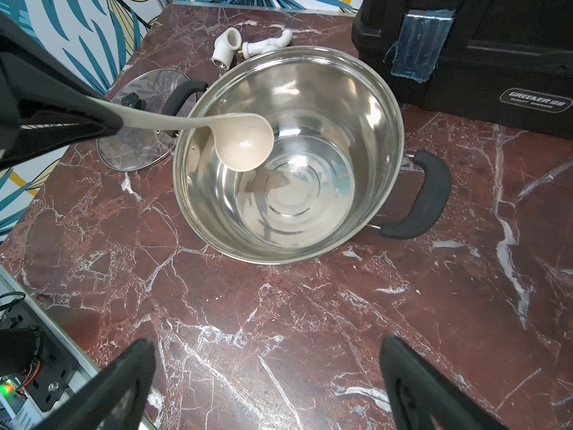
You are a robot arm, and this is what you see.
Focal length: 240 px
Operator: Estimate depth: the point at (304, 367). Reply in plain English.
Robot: 12.0 inches or so.
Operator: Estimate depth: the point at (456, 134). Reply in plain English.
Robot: 14.2 inches or so.
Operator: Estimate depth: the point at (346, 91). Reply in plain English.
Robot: 11.9 inches or so.
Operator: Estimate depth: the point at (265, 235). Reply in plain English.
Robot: 14.1 inches or so.
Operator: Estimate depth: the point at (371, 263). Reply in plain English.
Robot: 12.9 inches or so.
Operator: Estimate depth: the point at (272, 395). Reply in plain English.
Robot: 11.8 inches or so.
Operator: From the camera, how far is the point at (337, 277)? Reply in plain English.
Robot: Approximately 13.0 inches.
